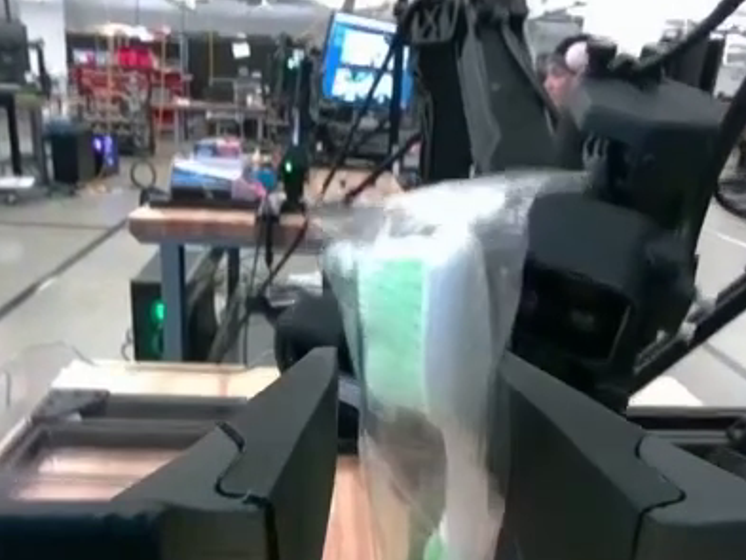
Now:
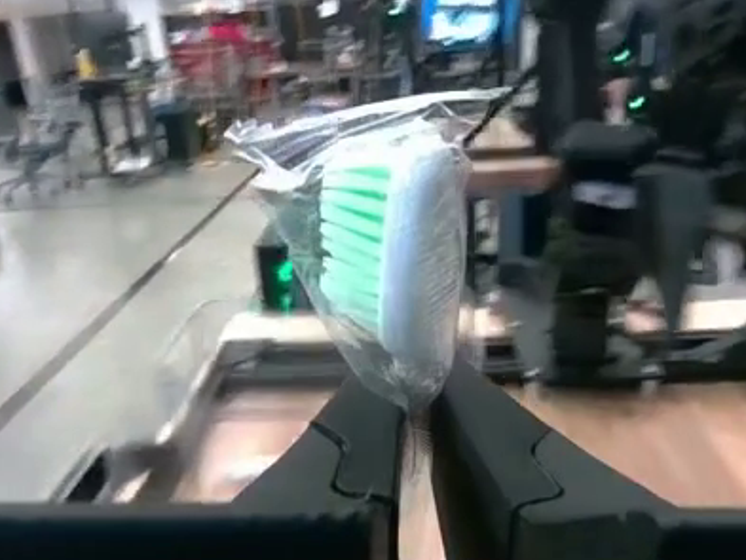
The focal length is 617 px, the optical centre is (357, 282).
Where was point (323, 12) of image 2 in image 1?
[236, 53]
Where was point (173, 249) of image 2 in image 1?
[47, 277]
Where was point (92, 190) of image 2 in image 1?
out of view
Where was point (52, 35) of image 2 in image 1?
out of view
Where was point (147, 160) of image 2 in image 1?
[30, 179]
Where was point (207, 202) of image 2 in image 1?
[92, 230]
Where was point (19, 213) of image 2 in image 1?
out of view
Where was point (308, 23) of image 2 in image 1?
[219, 62]
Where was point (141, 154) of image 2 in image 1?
[24, 173]
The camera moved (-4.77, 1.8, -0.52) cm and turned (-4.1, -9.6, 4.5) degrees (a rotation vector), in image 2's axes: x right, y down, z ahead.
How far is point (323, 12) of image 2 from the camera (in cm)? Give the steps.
In image 1: (236, 53)
Lens distortion: small
Corrected for the turn = (236, 53) rotated by (4.1, 9.6, -4.5) degrees = (320, 13)
Shift in x = 320 - 323 = -3 px, too small to triangulate
Estimated depth ≈ 534.7 cm
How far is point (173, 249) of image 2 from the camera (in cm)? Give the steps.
In image 1: (47, 277)
Lens distortion: small
Corrected for the turn = (47, 277) rotated by (4.1, 9.6, -4.5) degrees = (166, 253)
Shift in x = 166 - 173 = -7 px, too small to triangulate
Estimated depth ≈ 397.8 cm
